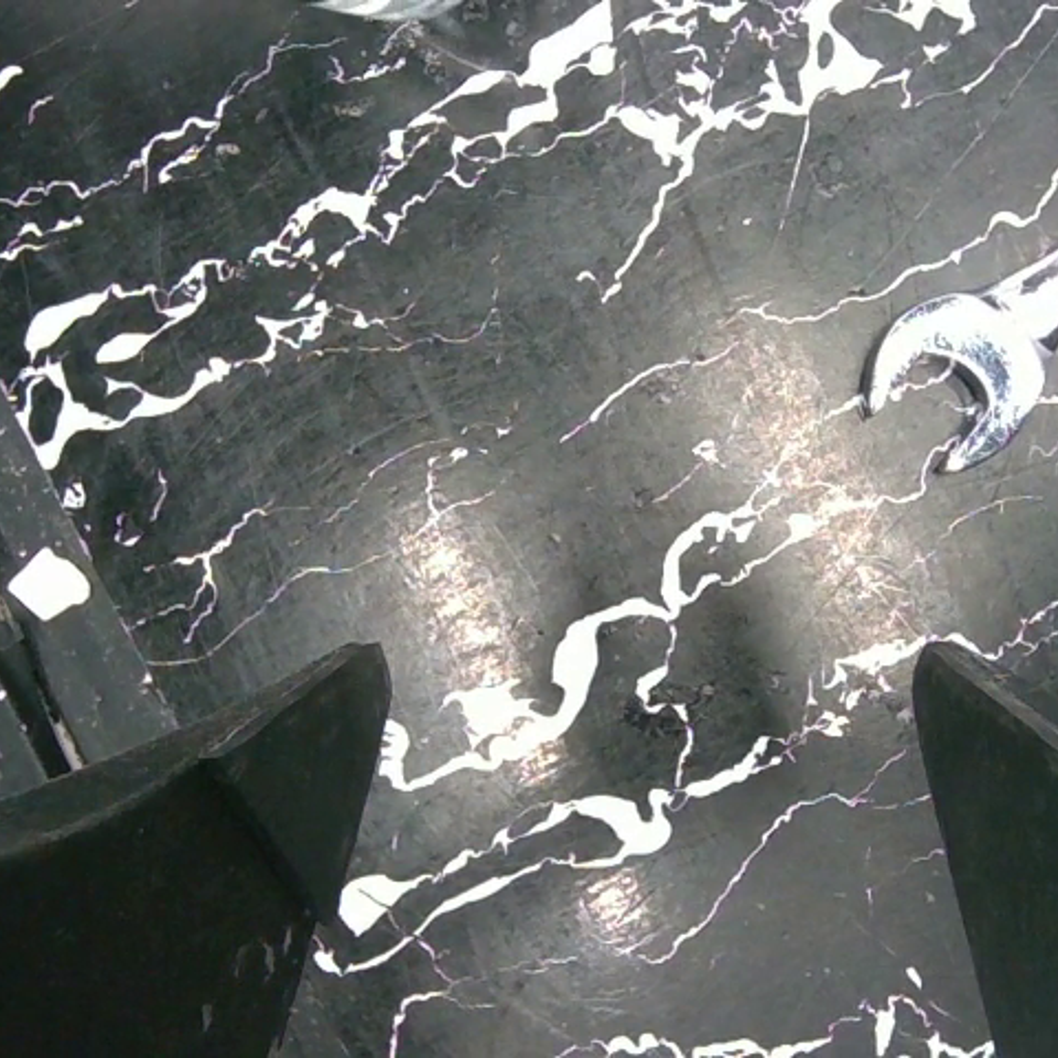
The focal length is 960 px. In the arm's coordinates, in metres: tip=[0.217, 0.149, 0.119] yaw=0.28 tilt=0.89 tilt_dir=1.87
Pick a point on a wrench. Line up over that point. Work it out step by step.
Wrench: at (992, 329)
Where the gripper would land: (654, 618)
Offset right in the picture ~ 0.090 m
Offset up in the picture ~ 0.076 m
Picture right, in the arm's axes = (cos(yaw), sin(yaw)) = (cos(0.28), sin(0.28)) = (0.961, 0.276)
Picture up, in the arm's axes = (-sin(yaw), cos(yaw)) = (-0.276, 0.961)
Move = offset right * picture right + offset up * picture up = 0.090 * (0.961, 0.276) + 0.076 * (-0.276, 0.961) = (0.066, 0.098) m
Target = tip + move = (0.217, 0.149) + (0.066, 0.098) = (0.283, 0.247) m
Length of the move = sqrt(0.066**2 + 0.098**2) = 0.118 m
Lined up already (within 0.02 m)? 0.118 >= 0.02, so no
